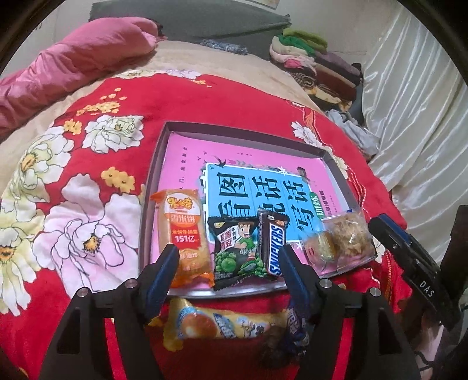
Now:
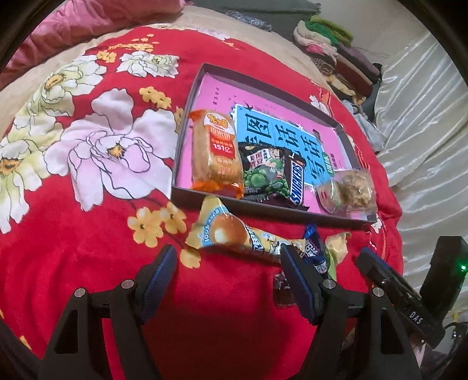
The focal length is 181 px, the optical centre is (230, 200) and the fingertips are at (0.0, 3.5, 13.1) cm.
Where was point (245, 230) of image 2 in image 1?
[215, 324]
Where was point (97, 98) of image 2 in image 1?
[65, 186]
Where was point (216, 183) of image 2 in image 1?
[184, 278]
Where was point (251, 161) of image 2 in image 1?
[221, 241]
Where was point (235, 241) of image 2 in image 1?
[206, 336]
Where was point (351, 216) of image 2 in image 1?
[343, 269]
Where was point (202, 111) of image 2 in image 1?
[163, 193]
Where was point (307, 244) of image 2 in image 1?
[290, 315]
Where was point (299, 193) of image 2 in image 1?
[279, 262]
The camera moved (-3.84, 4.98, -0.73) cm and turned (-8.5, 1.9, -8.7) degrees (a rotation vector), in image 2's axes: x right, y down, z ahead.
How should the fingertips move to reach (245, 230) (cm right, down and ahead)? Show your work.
Match in image 1: (215, 324)
Lens distortion: too large to triangulate
Depth by eye ≈ 12.9 cm
Right of the camera = (x − centre x) × depth ÷ focal length = (245 − 230) × 12.9 ÷ 181 = 1.1 cm
Down from the camera = (y − centre y) × depth ÷ focal length = (230 − 200) × 12.9 ÷ 181 = 2.1 cm
Offset = (right, down, depth) − fingertips = (1.1, 2.1, 12.9) − (0.0, 3.5, 13.1) = (1.1, -1.4, -0.2) cm
Between the fingers? maybe
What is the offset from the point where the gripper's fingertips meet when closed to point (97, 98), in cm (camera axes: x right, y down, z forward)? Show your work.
Match in image 1: (65, 186)
Lens distortion: too large to triangulate
Depth by eye ≈ 13.9 cm
Right of the camera ≈ -15.2 cm
Down from the camera ≈ -11.6 cm
Offset = (right, down, depth) − fingertips = (-15.2, -11.6, 13.9) − (0.0, 3.5, 13.1) = (-15.2, -15.1, 0.8) cm
Between the fingers? no
